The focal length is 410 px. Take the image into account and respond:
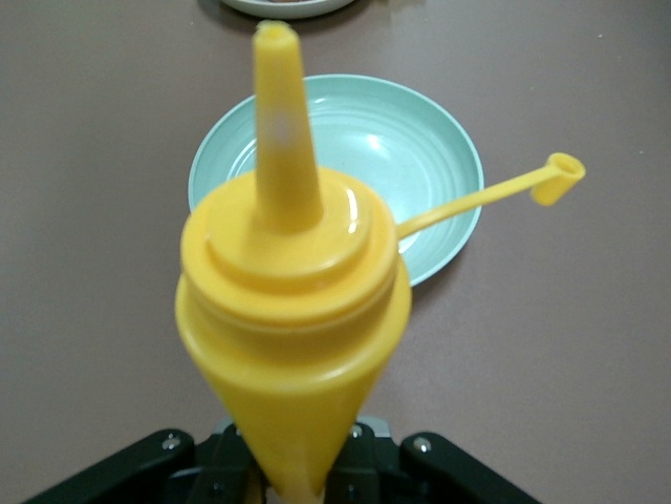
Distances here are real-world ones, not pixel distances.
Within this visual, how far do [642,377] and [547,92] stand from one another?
244 millimetres

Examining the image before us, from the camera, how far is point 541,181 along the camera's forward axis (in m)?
0.154

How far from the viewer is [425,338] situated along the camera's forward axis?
9.56 inches

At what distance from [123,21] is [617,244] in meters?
0.495

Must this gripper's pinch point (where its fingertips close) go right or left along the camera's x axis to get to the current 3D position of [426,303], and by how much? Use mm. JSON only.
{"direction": "right", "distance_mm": 66}

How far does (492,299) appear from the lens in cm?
25.5

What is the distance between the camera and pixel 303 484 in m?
0.110

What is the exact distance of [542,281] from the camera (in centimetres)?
26.0

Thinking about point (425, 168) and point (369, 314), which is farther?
point (425, 168)

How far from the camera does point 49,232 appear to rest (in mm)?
287

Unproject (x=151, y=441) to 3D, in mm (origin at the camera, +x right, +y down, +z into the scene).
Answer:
(-51, 51, 109)

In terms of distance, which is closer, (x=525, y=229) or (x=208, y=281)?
(x=208, y=281)

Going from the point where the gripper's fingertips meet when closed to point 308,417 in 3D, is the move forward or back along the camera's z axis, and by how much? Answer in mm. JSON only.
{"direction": "back", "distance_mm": 80}

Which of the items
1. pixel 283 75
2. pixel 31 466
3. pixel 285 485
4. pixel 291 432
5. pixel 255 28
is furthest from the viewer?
pixel 255 28

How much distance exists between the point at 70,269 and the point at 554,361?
0.313 meters

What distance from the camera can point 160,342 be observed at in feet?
0.802

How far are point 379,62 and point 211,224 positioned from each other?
1.151 feet

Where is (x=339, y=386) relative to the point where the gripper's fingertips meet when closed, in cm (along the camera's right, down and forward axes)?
(1.1, -3.4, -8.7)

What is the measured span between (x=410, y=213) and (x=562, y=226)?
107 mm

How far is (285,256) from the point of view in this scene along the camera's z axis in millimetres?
69

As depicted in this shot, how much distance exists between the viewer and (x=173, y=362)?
0.238m

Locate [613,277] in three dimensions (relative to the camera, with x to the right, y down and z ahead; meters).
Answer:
(0.179, 0.016, 0.261)

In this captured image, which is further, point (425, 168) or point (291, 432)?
point (425, 168)

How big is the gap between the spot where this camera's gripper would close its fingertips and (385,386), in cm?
7.7

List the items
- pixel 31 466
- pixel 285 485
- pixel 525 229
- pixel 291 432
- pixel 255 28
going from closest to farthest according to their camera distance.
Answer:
pixel 291 432 → pixel 285 485 → pixel 31 466 → pixel 525 229 → pixel 255 28

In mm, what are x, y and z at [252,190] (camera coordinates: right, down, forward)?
(-17, -12, 80)

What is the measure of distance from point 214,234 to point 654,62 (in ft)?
1.522
